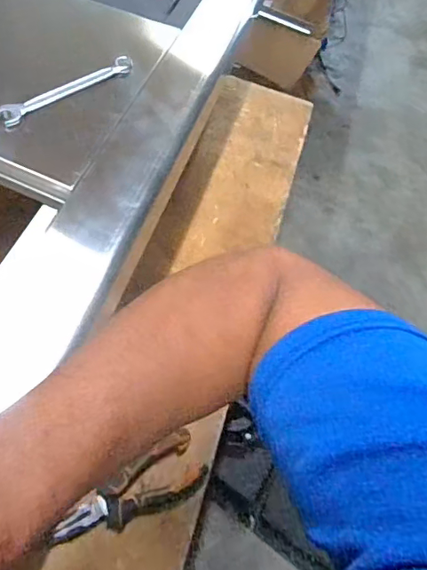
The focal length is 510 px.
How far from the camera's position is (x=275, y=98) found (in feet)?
3.506

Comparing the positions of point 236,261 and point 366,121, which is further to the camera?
point 366,121

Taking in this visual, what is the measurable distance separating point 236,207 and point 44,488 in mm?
672

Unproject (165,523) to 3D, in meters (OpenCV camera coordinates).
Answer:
(-0.059, 0.239, 0.613)

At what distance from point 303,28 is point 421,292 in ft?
2.987

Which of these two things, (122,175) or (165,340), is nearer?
(165,340)

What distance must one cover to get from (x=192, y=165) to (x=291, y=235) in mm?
1086

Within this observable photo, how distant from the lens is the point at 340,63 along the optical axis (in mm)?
2486

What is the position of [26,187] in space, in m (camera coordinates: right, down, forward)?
(-0.176, -0.090, 0.449)

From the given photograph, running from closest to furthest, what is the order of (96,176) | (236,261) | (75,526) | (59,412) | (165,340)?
1. (59,412)
2. (165,340)
3. (236,261)
4. (96,176)
5. (75,526)

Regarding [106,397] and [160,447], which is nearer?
[106,397]

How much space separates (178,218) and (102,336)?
0.545m

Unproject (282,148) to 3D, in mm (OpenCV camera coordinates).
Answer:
(130, -265, 975)

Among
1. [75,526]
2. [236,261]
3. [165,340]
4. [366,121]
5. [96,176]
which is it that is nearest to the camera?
[165,340]

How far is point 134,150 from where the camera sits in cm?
49.6

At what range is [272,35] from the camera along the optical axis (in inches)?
61.31

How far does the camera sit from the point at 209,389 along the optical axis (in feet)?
1.013

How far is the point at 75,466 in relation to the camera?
0.876ft

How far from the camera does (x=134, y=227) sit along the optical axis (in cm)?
46.4

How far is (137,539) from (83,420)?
14.61 inches

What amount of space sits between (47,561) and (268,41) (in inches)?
58.77

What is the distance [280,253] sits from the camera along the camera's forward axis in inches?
13.64

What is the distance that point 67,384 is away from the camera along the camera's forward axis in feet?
0.919
